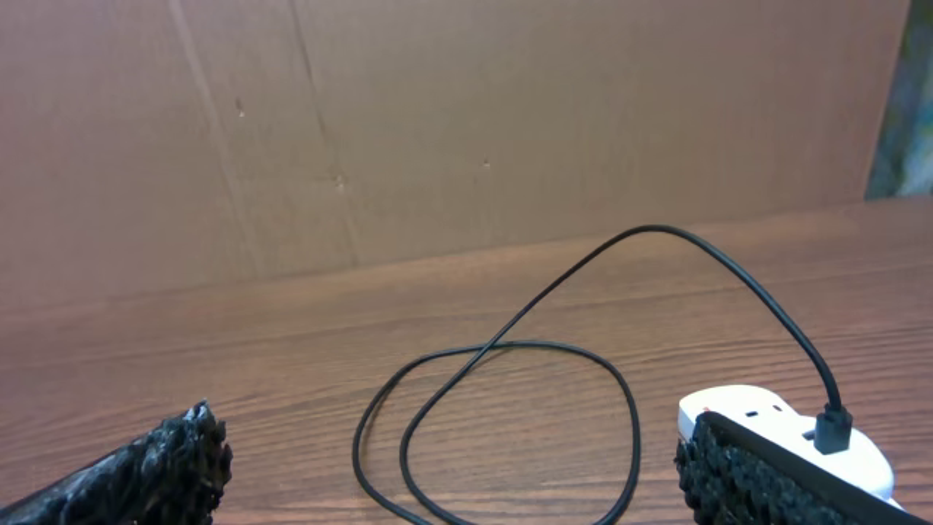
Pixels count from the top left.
The side offset from the fingertips to the connector works out to 17.1 cm right.
The forward distance from the fingertips along the tool axis to the connector is 9.5 cm.
